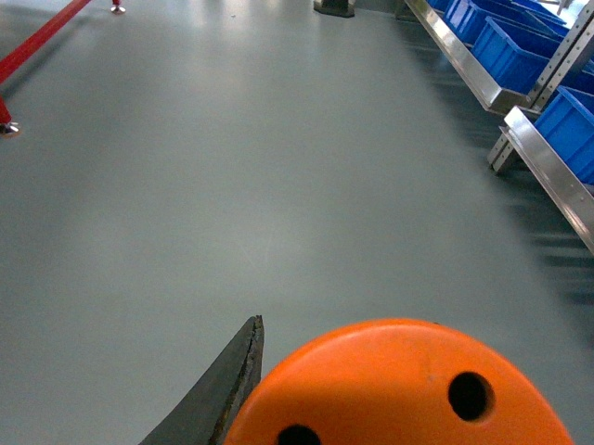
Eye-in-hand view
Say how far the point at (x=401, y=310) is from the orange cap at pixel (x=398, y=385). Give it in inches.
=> Best guess: 47 inches.
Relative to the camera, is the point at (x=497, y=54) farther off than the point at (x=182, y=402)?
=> yes
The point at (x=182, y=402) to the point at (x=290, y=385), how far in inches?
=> It comes to 1 inch.
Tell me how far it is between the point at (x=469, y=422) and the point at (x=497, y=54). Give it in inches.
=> About 78 inches.
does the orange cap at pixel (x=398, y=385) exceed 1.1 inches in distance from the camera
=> yes
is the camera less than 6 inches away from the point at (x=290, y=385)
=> yes
